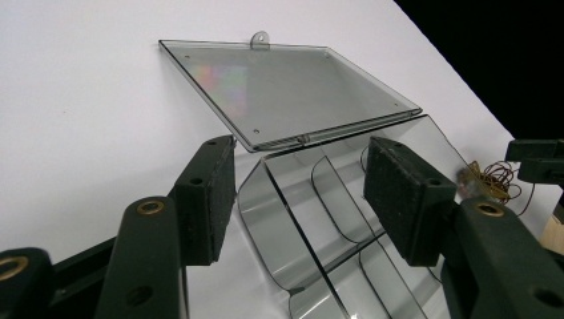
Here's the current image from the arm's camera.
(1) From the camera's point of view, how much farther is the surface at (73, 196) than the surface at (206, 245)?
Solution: 5.8cm
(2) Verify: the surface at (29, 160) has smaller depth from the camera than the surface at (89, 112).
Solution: Yes
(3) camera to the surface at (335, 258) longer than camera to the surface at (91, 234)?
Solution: Yes
